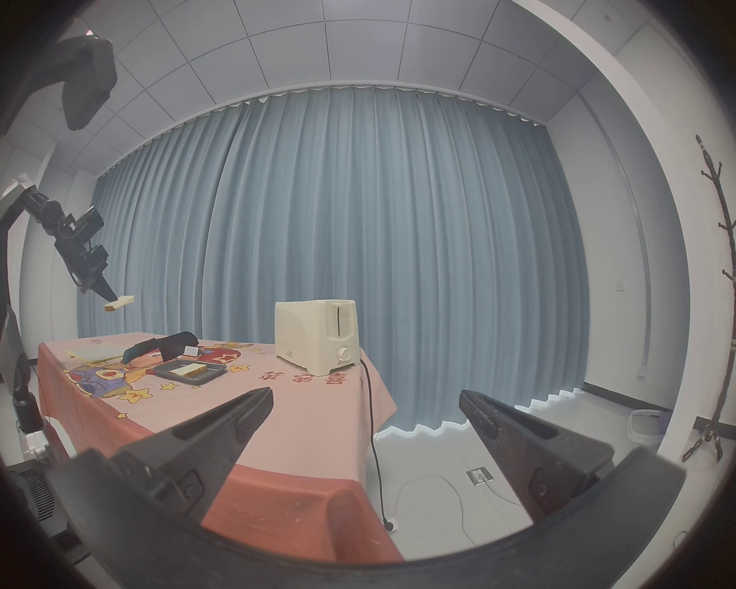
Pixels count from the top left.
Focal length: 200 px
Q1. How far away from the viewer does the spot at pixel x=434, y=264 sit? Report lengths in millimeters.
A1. 1252 millimeters

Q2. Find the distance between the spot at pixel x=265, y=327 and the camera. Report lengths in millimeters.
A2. 1194 millimeters

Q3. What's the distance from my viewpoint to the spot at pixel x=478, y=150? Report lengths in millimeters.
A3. 1291 millimeters

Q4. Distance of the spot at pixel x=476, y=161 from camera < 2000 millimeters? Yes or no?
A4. Yes

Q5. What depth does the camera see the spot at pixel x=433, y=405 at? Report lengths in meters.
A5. 1.200 meters

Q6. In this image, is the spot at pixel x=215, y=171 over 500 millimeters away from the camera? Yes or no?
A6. Yes

